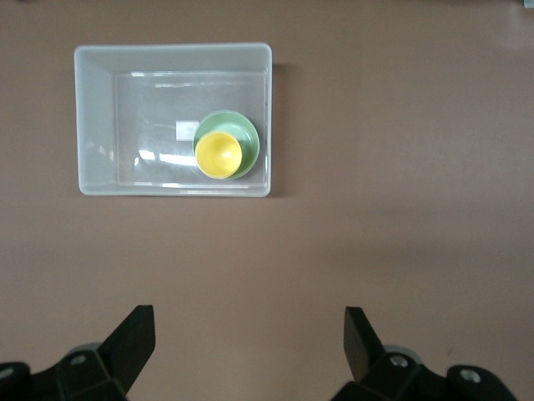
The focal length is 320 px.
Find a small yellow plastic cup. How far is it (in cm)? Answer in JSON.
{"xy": [218, 150], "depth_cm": 54.3}
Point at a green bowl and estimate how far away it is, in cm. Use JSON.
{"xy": [229, 121], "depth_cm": 58.4}
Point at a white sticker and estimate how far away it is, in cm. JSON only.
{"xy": [186, 129], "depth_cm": 61.8}
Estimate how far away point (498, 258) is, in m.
0.613
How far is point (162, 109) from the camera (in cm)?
61.7
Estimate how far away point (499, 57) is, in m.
0.583
